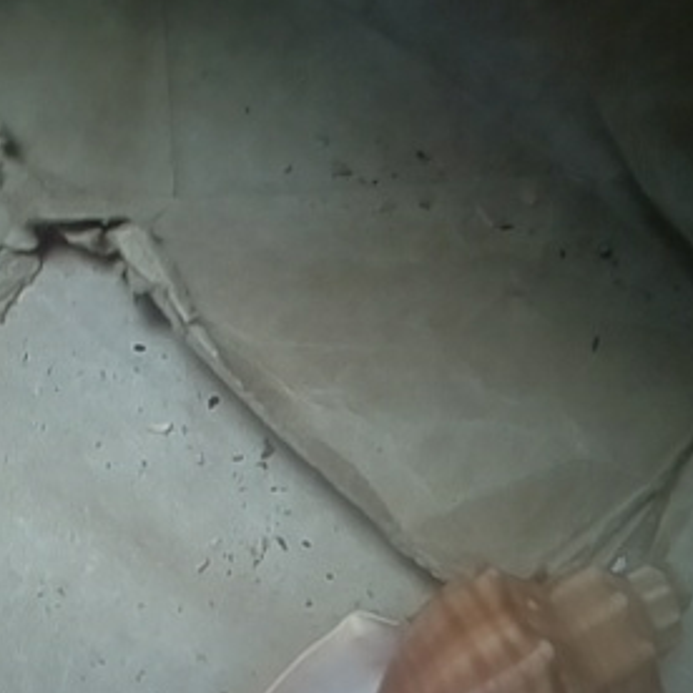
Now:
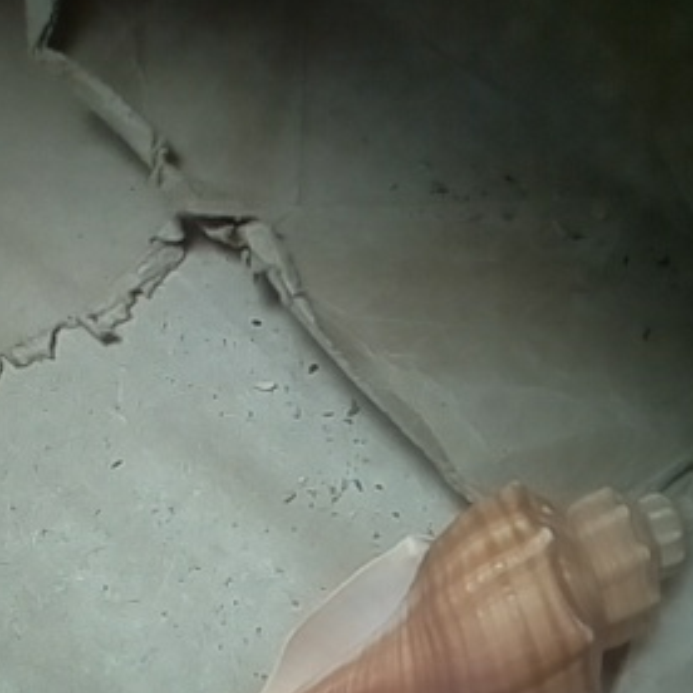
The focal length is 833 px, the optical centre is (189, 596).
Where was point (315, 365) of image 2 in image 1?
[215, 398]
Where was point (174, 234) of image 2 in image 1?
[26, 242]
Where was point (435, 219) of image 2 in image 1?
[341, 209]
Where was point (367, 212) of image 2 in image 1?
[260, 202]
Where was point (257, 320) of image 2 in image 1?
[139, 344]
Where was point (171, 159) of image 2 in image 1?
[12, 150]
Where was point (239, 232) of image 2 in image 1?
[109, 237]
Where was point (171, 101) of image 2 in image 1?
[4, 66]
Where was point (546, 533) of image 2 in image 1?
[545, 647]
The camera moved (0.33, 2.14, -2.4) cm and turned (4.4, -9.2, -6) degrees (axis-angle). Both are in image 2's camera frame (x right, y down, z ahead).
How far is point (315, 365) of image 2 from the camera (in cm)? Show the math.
In image 1: (215, 398)
Lens distortion: small
Without the rotation = (215, 398) rotated by (-4.4, 9.2, 6) degrees = (367, 472)
Disparity in y = 472 - 365 = 107 px
Pixels from centre = 472 - 596 = -124 px
Depth = (focal length × move down - pixels from centre × move ahead) / disparity = (833 × 2.14 - (-124) × (-2.4)) / 107 = (1782.62 - 297.6) / 107 = 1485.02 / 107 = 13.9 cm
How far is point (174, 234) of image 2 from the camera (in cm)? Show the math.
In image 1: (26, 242)
Lens distortion: small
Without the rotation = (26, 242) rotated by (-4.4, 9.2, 6) degrees = (197, 312)
Disparity in y = 312 - 234 = 78 px
Pixels from centre = 312 - 596 = -284 px
Depth = (focal length × move down - pixels from centre × move ahead) / disparity = (833 × 2.14 - (-284) × (-2.4)) / 78 = (1782.62 - 681.6) / 78 = 1101.02 / 78 = 14.1 cm
